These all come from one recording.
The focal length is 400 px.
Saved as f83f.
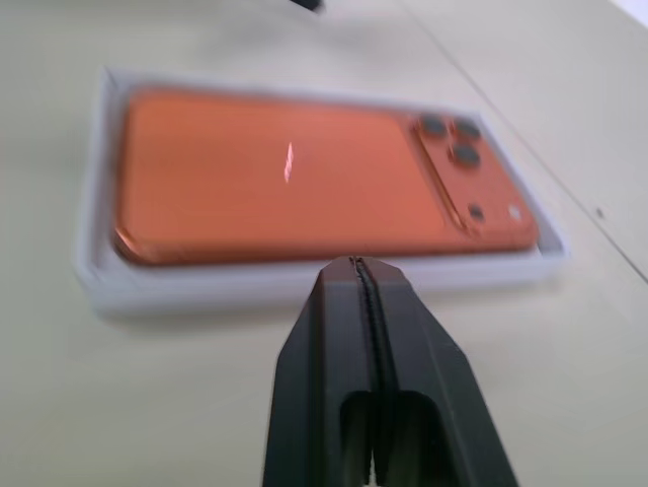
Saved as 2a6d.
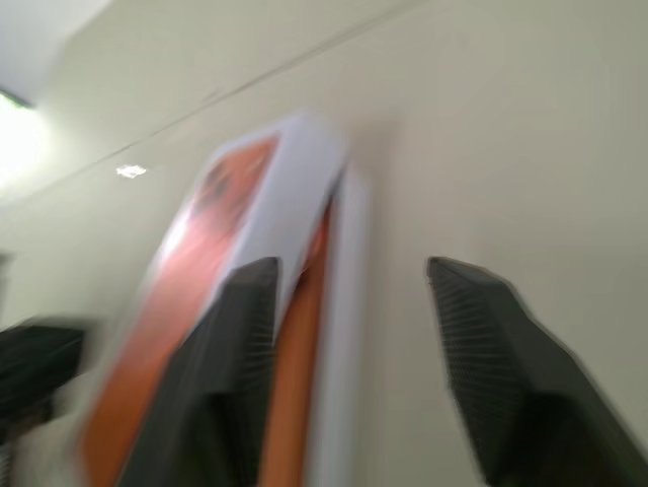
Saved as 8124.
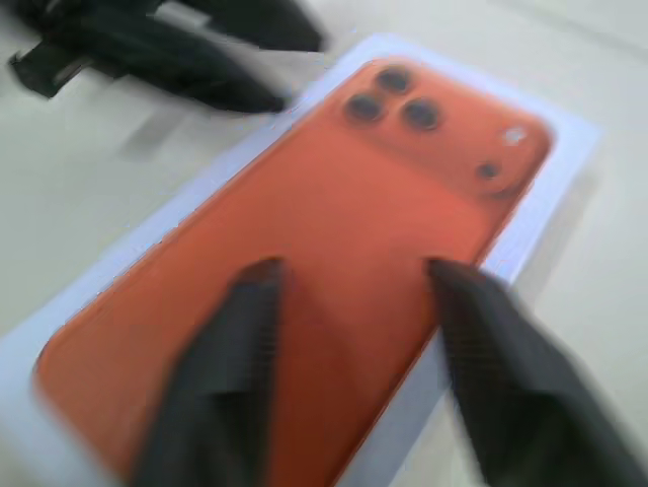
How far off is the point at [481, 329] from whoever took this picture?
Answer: 0.070m
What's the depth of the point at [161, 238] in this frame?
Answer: 0.124m
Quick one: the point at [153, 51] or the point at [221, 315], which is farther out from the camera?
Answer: the point at [153, 51]
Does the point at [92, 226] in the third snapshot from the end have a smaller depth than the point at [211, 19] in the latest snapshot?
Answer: yes
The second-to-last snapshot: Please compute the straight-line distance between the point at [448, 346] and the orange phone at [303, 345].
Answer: 0.063m
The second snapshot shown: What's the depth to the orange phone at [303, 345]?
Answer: 0.139m
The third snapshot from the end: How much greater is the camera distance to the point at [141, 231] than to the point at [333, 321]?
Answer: 0.061m
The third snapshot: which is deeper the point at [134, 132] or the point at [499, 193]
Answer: the point at [134, 132]
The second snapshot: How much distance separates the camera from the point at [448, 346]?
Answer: 0.088m
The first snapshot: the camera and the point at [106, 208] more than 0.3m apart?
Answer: no
